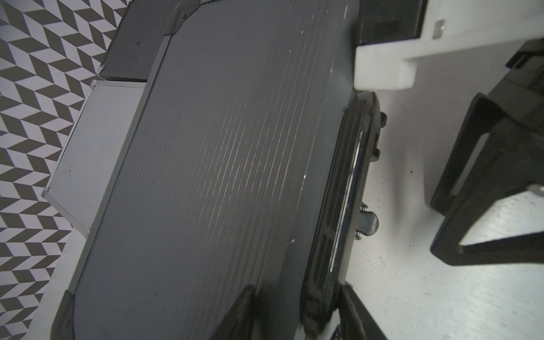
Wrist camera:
Q1. Can you measure the point at 152,176 to the point at 344,174?
(a) 13in (b) 6in (c) 20in (d) 9in
A1. b

Q2. Can you measure the point at 387,186 to the point at 284,84?
(a) 5in (b) 3in (c) 9in (d) 2in
A2. a

Q3. Can you measure the point at 223,182 to the point at 470,290?
(a) 8in (b) 5in (c) 12in (d) 4in
A3. a

